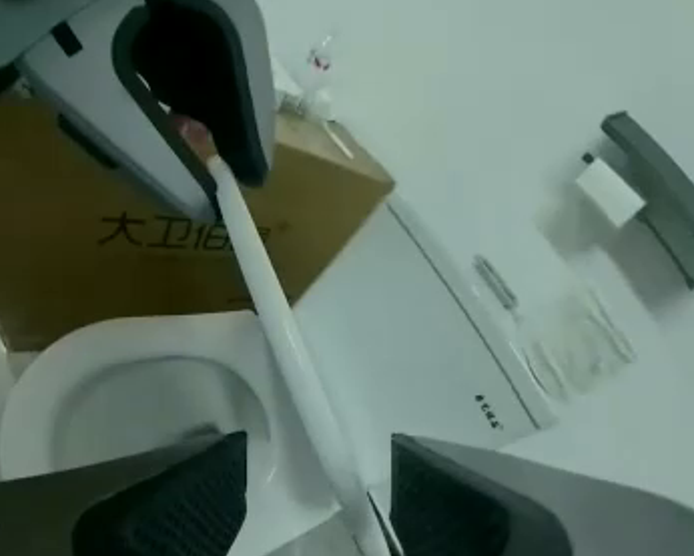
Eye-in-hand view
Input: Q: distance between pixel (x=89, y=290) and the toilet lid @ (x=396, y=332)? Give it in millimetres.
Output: The distance of pixel (x=89, y=290) from the toilet lid @ (x=396, y=332) is about 581mm.
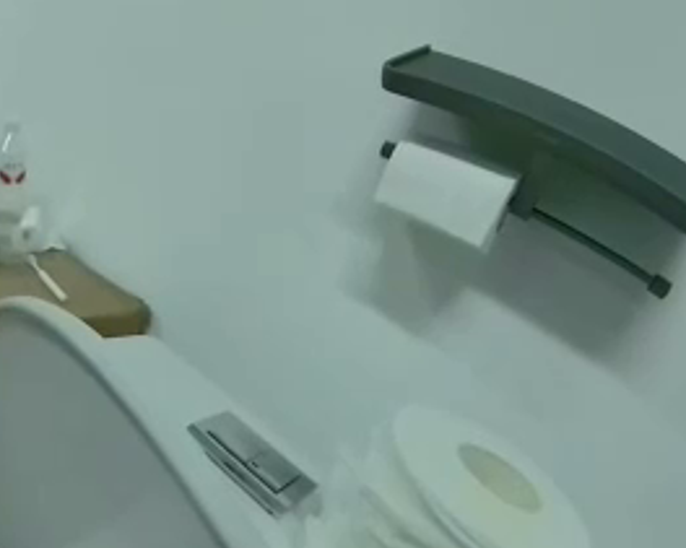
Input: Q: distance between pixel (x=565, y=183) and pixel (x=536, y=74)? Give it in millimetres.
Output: The distance of pixel (x=565, y=183) from pixel (x=536, y=74) is about 112mm.
